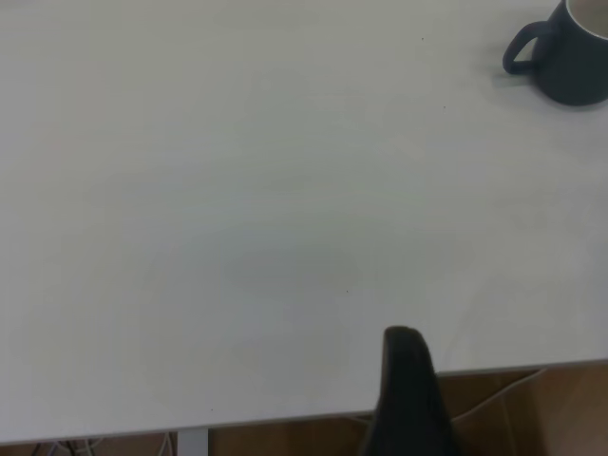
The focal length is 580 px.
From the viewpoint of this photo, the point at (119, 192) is 53.3 cm away.
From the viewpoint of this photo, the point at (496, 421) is 130.7 cm away.
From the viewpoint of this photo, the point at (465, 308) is 48.4 cm away.
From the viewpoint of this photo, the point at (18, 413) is 45.0 cm away.
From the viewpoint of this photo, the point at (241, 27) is 62.0 cm away.
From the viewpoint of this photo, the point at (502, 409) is 131.7 cm away.
